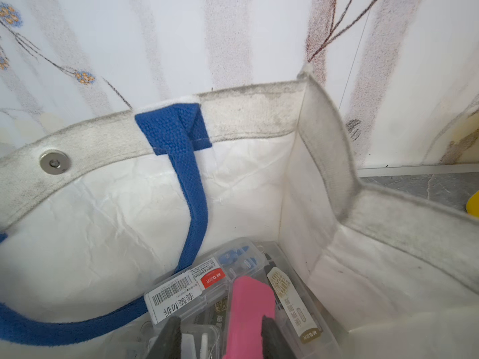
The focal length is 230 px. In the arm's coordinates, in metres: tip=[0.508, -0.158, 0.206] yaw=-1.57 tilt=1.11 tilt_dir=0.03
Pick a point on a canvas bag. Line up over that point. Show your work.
Canvas bag: pixel (241, 181)
Going straight down, the gripper lands at: (228, 351)
Offset right in the image ~ 0.014 m
Offset up in the image ~ 0.095 m
Image right, in the arm's axes = (cos(yaw), sin(yaw)) = (cos(-1.57), sin(-1.57)) = (0.001, -1.000)
Image up, in the arm's axes = (-sin(yaw), cos(yaw)) = (1.000, 0.001)
Move = offset right * image right + offset up * image up = 0.014 * (0.001, -1.000) + 0.095 * (1.000, 0.001) = (0.095, -0.014) m
New position = tip + move = (0.508, -0.158) + (0.095, -0.014) = (0.603, -0.172) m
Distance to move = sqrt(0.095**2 + (-0.014)**2) = 0.096 m
Lined up before moving (within 0.02 m)? 0.096 >= 0.02, so no
